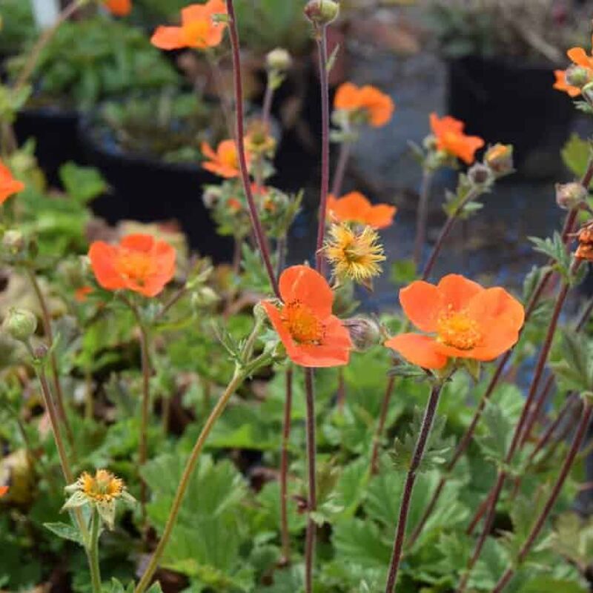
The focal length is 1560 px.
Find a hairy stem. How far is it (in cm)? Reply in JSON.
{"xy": [324, 143], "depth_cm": 43.6}
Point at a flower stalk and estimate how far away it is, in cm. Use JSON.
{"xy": [285, 472], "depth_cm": 51.1}
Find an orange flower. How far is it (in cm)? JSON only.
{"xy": [457, 322], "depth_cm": 38.1}
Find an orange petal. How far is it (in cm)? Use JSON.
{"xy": [417, 350], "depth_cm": 36.5}
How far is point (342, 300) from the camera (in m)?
0.464
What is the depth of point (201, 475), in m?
0.532
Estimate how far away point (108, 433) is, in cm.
55.1
